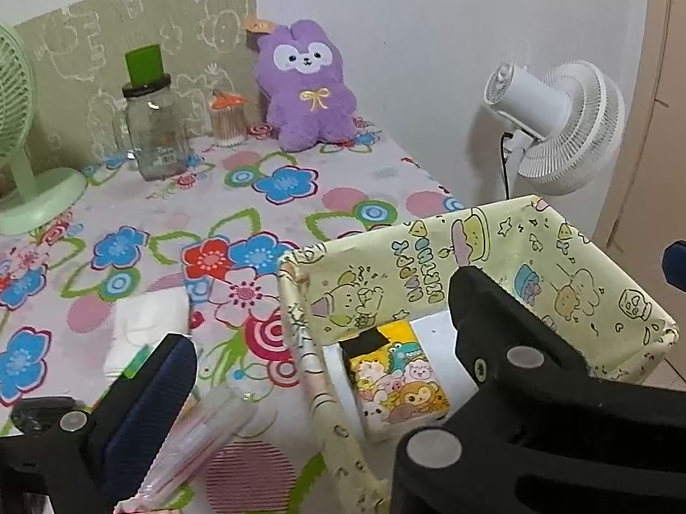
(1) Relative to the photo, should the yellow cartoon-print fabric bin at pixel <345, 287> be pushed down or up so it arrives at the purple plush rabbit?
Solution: Up.
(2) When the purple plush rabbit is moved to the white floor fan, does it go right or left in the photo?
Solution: Right.
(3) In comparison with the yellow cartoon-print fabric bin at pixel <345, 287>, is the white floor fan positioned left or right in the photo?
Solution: Right.
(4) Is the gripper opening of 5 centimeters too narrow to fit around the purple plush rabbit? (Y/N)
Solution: Y.
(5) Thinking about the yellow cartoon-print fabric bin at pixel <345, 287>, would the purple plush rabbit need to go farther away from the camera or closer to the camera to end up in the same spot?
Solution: Closer.
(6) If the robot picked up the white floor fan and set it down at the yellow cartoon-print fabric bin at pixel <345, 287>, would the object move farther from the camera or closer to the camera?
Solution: Closer.
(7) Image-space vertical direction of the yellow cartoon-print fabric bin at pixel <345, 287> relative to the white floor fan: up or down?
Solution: Down.
